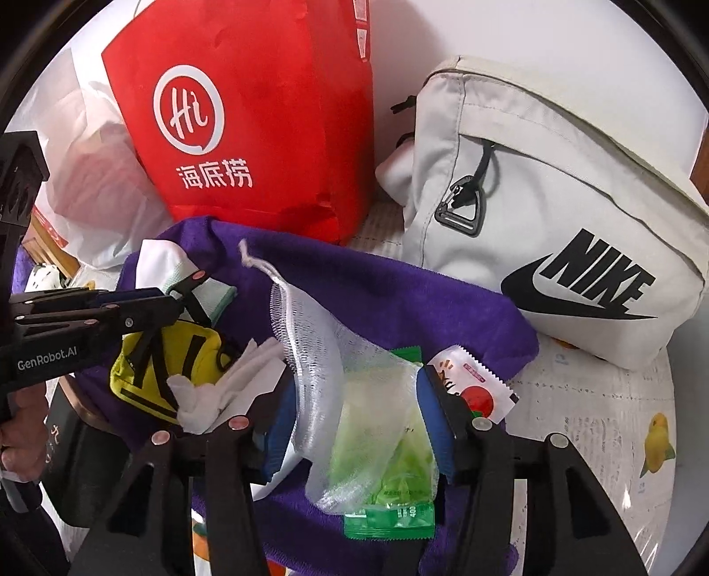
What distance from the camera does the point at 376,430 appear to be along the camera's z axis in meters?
0.129

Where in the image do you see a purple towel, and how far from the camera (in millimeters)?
(377, 288), 207 millimeters

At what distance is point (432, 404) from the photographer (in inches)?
3.60

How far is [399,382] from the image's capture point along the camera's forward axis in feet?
0.463

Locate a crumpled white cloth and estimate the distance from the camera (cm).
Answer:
[217, 390], 13.5 cm

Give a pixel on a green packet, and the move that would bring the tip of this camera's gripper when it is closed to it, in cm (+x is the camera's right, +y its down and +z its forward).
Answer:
(390, 519), offset (1.6, 8.5, -1.3)

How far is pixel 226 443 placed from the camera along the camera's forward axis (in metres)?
0.063

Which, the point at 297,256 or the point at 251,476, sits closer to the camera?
the point at 251,476

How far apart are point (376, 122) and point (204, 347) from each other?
254 millimetres

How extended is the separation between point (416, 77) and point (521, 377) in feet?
0.934

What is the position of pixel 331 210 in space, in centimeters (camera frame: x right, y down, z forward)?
(-2.2, -7.0, 20.1)

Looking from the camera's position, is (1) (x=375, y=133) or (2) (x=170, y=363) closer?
(2) (x=170, y=363)

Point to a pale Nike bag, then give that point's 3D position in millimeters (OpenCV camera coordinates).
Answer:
(554, 222), at (119, -48, 130)

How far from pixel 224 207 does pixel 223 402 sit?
179 millimetres

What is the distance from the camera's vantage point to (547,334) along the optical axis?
0.181 meters

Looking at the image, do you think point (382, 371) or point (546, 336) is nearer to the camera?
point (382, 371)

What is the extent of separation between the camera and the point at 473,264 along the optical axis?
17.6cm

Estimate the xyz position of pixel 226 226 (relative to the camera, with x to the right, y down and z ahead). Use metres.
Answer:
(-0.128, -0.071, 0.232)

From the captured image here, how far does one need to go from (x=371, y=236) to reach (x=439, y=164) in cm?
11.3

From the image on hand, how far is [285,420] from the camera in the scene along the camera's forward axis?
0.086 metres

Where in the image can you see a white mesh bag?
[355, 377]

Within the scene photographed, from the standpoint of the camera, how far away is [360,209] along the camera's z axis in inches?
9.91
